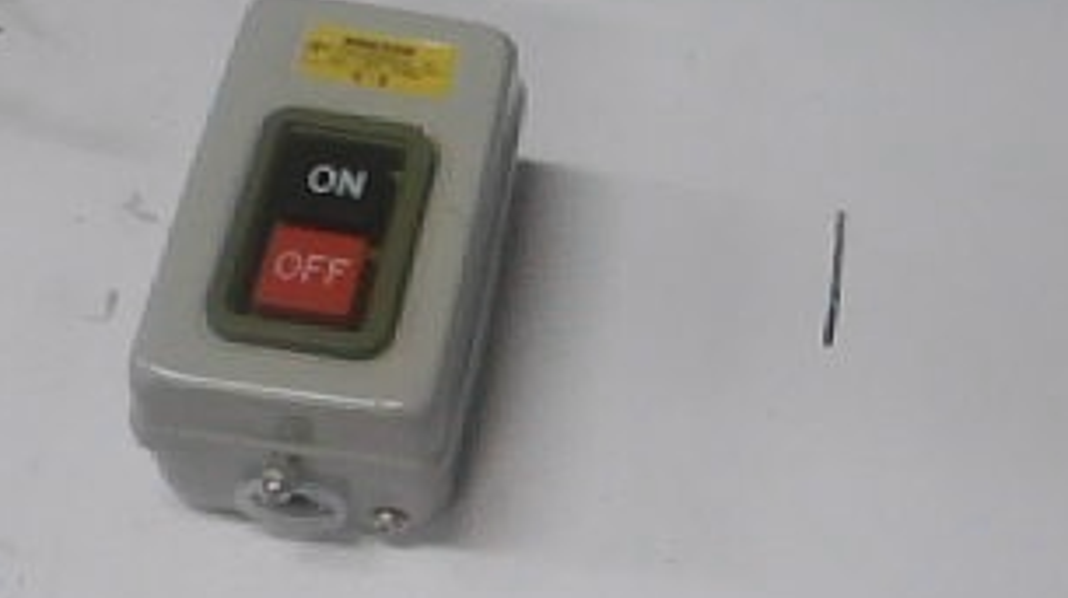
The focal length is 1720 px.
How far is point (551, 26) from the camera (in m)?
0.42
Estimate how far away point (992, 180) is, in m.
0.41
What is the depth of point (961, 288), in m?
0.40
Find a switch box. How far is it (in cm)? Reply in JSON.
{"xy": [313, 333], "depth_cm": 30.7}
